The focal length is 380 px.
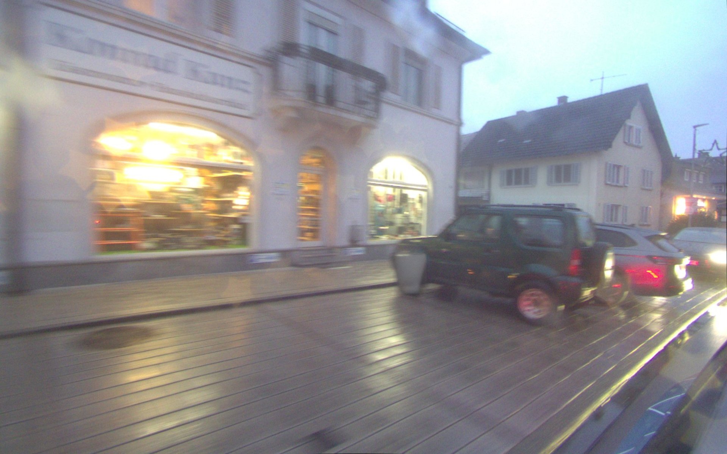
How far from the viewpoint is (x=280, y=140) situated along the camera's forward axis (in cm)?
874

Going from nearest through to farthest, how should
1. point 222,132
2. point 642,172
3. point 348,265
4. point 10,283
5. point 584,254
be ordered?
point 584,254 → point 10,283 → point 222,132 → point 348,265 → point 642,172

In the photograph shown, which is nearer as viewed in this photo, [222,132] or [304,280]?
[304,280]

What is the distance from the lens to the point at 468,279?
245 inches

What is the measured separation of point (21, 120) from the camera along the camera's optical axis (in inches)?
222

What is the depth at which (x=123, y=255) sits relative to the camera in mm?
6852

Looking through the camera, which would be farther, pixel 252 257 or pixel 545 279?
pixel 252 257

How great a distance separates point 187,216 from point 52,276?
2.87 meters

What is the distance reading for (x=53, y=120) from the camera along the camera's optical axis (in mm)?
5933

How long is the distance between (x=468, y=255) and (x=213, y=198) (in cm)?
691

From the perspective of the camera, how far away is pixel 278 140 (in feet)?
28.5

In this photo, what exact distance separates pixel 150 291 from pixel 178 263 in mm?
1299

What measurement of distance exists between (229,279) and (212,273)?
0.71 m

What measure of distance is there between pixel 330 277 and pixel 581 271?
177 inches

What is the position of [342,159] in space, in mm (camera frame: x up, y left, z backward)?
(1627, 444, -9999)

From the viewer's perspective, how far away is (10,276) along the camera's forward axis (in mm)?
5591

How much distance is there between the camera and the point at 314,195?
33.2ft

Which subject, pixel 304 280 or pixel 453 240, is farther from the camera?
pixel 304 280

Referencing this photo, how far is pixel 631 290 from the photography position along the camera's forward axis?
6.79 metres

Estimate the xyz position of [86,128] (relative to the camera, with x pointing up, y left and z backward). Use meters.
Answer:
(1.50, 4.51, -6.23)

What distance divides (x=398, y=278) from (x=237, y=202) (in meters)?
4.16

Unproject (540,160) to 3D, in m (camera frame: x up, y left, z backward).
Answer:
(4.08, -12.51, -25.82)

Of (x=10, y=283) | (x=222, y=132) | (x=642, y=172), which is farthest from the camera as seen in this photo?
(x=642, y=172)
